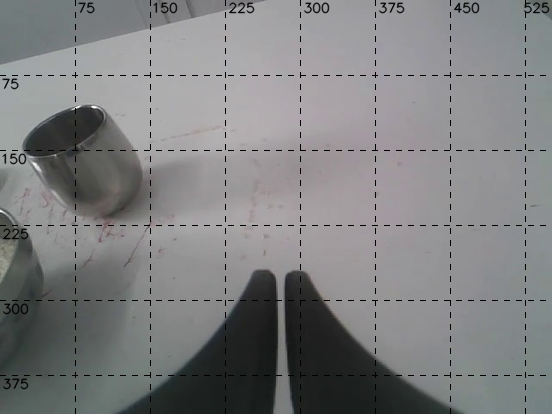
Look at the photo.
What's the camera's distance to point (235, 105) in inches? 18.7 inches from the camera.
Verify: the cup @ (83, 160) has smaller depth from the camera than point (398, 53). Yes.
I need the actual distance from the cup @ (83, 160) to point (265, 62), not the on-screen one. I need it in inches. approx 11.1 inches
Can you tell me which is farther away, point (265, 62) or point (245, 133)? Probably point (265, 62).
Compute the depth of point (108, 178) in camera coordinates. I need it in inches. The depth is 13.7 inches.
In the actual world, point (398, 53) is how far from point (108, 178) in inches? Roughly 13.5 inches.
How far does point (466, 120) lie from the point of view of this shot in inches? Looks like 15.0 inches.
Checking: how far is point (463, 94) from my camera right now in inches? It's 16.1 inches away.
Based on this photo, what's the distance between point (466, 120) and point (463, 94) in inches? Straight line: 1.7 inches.
